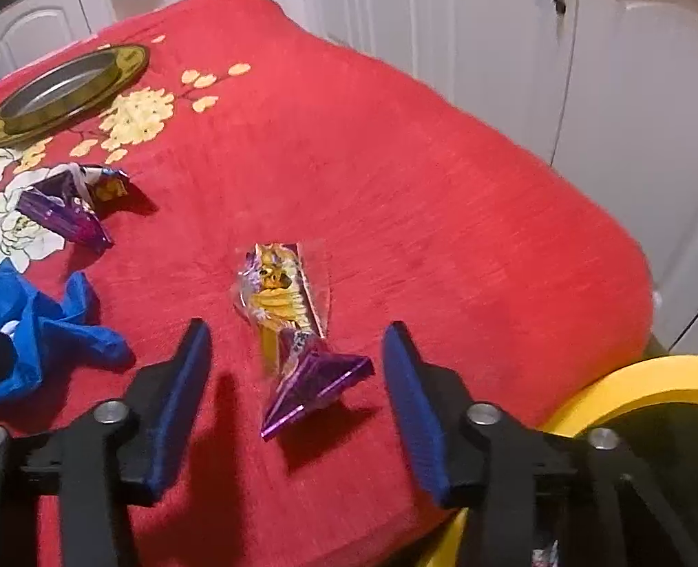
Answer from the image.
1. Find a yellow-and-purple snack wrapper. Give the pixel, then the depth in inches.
(293,325), 5.0 in
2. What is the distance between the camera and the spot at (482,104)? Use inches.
32.6
